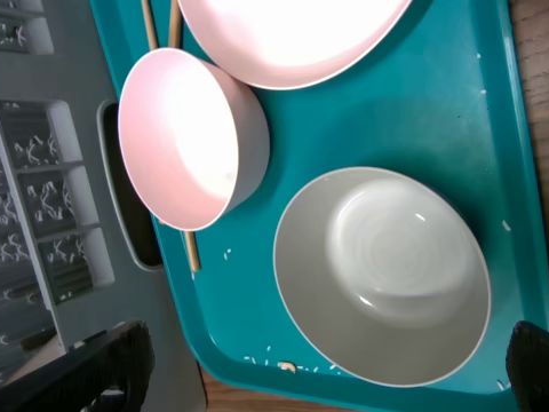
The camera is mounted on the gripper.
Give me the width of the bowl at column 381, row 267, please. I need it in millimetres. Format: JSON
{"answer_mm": 118}
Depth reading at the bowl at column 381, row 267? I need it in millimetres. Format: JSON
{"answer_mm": 234}
